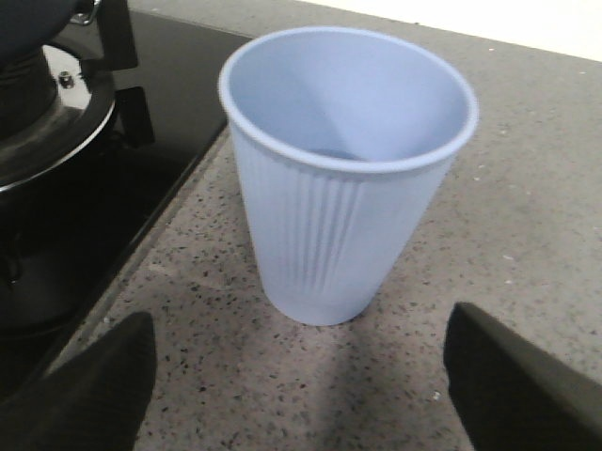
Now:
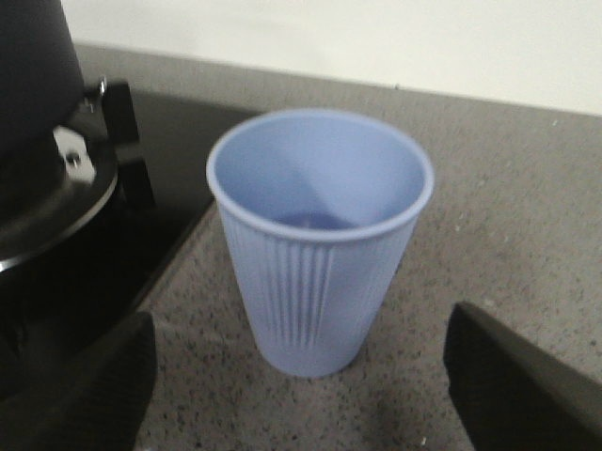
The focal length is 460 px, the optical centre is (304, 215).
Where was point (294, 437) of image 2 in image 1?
[303, 385]
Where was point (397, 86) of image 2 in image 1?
[417, 23]
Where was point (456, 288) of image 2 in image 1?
[474, 241]
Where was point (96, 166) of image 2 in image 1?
[91, 89]
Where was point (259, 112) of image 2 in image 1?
hidden
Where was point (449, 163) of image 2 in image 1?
hidden
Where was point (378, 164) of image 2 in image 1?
[410, 96]
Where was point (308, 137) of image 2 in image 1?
[332, 62]
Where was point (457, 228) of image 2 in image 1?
[476, 179]
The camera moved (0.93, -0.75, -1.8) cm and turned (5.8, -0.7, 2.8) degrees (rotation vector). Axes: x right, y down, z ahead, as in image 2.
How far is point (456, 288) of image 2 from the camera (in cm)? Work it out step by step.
Match in image 1: (474, 241)
Lens distortion: small
With the camera's turn undone = (474, 241) rotated by (-5.8, 0.7, -2.8) degrees = (484, 280)
Shift in x = 484 − 456 = 28 px
Pixels from centre = 484 − 304 = 180 px
Depth = (focal length × move right − pixels from centre × move ahead) ÷ shift = (460 × 0.93 − 180 × (-1.8)) ÷ 28 = (427.8 − (-324)) ÷ 28 = 751.8 ÷ 28 = 26.8 cm
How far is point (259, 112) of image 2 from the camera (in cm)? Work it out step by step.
Match in image 1: hidden, so can't triangulate
Depth by eye ≈ 40.2 cm
